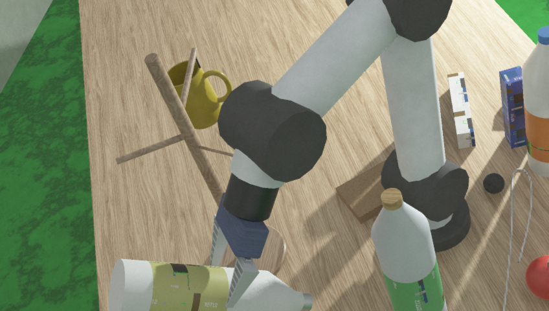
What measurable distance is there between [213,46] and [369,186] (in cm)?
75.1

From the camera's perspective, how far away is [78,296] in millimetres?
2612

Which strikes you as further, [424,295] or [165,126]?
[165,126]

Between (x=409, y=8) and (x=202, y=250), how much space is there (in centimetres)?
72.7

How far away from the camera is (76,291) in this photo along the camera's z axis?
263.2cm

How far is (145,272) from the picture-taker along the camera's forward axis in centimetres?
104.6

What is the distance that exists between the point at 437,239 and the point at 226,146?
592mm

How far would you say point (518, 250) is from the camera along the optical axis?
131.7cm

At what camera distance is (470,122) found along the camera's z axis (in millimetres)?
1511

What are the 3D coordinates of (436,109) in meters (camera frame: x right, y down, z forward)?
(0.258, -0.073, 1.187)

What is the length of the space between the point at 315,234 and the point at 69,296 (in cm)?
144.6

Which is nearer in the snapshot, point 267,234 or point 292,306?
point 267,234

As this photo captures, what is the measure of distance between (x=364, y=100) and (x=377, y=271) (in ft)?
1.588

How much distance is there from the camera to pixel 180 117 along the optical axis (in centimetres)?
120.4

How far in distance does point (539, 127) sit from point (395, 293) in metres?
0.415

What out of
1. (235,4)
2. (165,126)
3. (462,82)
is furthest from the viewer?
(235,4)

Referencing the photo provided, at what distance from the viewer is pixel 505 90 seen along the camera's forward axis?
138.5 cm

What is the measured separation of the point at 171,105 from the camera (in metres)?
1.186

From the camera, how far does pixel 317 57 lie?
3.329 ft

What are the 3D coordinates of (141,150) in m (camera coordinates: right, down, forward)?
(-0.220, -0.008, 1.230)

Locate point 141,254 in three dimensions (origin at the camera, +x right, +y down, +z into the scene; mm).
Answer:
(-280, 208, 1567)

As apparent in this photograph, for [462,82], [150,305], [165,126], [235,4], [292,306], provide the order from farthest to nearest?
1. [235,4]
2. [165,126]
3. [462,82]
4. [292,306]
5. [150,305]
